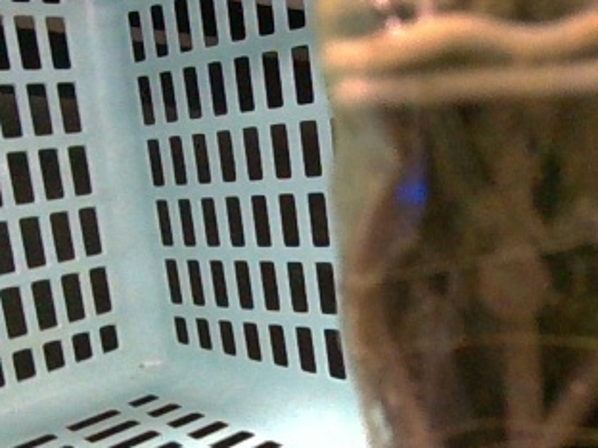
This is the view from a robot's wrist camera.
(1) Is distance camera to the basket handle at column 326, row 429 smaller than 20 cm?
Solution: no
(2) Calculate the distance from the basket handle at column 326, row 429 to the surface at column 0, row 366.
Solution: approx 14.2 cm
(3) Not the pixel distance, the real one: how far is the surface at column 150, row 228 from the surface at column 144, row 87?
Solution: About 6.5 cm apart.
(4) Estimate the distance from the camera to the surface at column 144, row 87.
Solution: 36.7 cm from the camera.
